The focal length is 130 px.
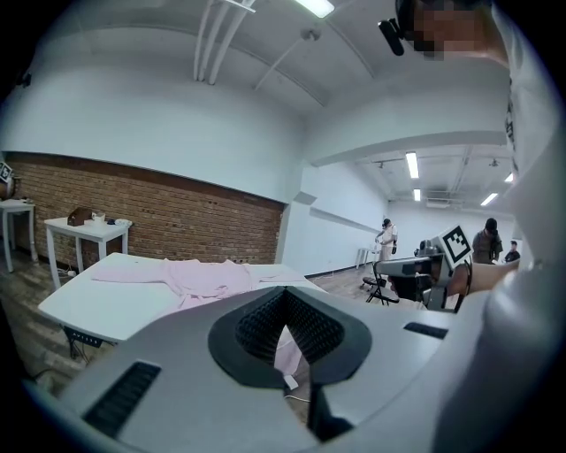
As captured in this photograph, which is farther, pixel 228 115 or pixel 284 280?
pixel 228 115

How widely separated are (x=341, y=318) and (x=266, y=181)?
1914 millimetres

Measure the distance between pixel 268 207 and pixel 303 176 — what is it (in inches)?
28.39

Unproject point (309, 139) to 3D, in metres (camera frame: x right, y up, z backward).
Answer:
(0.457, 1.403, -2.031)

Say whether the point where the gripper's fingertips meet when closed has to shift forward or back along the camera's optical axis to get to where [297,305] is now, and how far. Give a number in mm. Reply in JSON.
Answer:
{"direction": "back", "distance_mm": 24}

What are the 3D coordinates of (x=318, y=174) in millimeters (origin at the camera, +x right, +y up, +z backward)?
(601, 794, -2131)

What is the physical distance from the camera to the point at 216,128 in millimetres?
1354

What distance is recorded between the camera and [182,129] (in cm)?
113.4

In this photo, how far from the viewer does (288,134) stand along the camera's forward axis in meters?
1.969

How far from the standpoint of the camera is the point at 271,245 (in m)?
2.161

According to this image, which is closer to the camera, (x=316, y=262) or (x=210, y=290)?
(x=210, y=290)

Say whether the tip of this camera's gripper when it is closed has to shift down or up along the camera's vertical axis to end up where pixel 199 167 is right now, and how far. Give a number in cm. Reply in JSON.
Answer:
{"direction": "up", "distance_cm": 68.0}

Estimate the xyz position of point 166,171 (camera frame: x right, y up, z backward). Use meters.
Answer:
(-1.264, 0.553, -1.128)

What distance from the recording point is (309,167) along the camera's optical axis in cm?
200.4

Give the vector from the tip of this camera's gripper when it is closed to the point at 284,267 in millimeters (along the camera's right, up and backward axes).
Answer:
(3, -304, -901)

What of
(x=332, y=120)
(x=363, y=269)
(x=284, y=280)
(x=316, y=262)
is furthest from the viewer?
(x=363, y=269)

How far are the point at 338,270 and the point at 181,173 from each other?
394.4 centimetres

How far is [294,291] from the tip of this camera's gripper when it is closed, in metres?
0.013

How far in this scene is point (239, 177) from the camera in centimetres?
161.7

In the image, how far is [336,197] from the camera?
2.874 m

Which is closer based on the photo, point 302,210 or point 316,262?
point 302,210

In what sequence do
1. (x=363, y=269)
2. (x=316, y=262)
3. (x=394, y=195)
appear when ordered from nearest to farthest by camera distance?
(x=316, y=262) → (x=363, y=269) → (x=394, y=195)

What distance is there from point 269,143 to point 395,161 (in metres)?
3.223

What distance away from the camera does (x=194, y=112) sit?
1.159 metres

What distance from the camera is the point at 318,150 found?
1855 mm

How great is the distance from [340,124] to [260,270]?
205.8 centimetres

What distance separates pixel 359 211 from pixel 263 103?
3550 millimetres
